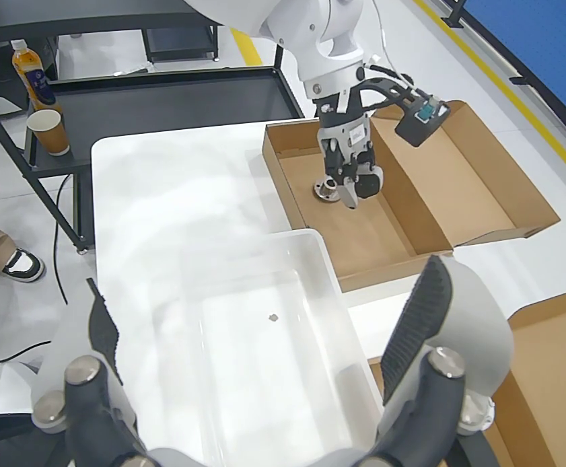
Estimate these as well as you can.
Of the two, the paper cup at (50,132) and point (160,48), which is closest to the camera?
the paper cup at (50,132)
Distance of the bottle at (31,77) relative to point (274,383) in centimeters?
85.7 centimetres
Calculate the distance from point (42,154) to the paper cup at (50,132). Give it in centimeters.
8.6 centimetres
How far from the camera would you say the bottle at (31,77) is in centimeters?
71.8 centimetres
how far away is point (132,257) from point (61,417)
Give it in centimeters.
43.3 centimetres
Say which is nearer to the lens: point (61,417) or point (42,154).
point (61,417)
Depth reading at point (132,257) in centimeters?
46.8 centimetres
